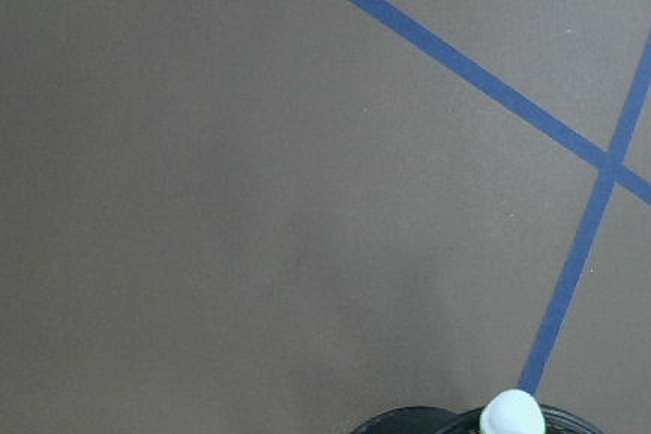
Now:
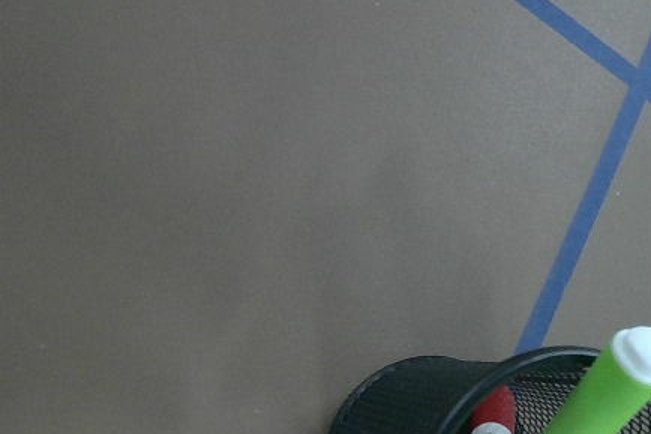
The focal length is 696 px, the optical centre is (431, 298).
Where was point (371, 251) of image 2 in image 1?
[364, 338]
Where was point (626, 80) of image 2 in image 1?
[596, 164]
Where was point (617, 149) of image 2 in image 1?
[590, 229]
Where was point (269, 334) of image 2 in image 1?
[271, 420]
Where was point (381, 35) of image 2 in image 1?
[369, 137]
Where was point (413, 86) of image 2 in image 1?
[399, 182]
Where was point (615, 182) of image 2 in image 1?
[589, 260]
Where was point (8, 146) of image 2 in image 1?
[29, 260]
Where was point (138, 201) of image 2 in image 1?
[149, 304]
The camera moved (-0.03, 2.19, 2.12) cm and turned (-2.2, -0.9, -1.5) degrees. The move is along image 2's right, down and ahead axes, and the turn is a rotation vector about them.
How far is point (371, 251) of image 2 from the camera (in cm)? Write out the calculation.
In image 1: (364, 338)
Lens distortion: small
With the camera's turn undone = (364, 338) rotated by (2.2, 0.9, 1.5) degrees = (374, 310)
Disparity in y = 310 - 251 = 59 px
Pixels from centre = 310 - 298 = 12 px
Depth = (focal length * move down - pixels from centre * move ahead) / disparity = (696 * 2.19 - 12 * 2.12) / 59 = (1524.24 - 25.44) / 59 = 1498.8 / 59 = 25.4 cm
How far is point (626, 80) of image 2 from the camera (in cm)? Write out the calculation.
In image 1: (596, 164)
Lens distortion: small
With the camera's turn undone = (596, 164) rotated by (2.2, 0.9, 1.5) degrees = (613, 140)
Disparity in y = 140 - 80 = 60 px
Pixels from centre = 140 - 298 = -158 px
Depth = (focal length * move down - pixels from centre * move ahead) / disparity = (696 * 2.19 - (-158) * 2.12) / 60 = (1524.24 - (-334.96)) / 60 = 1859.2 / 60 = 31.0 cm
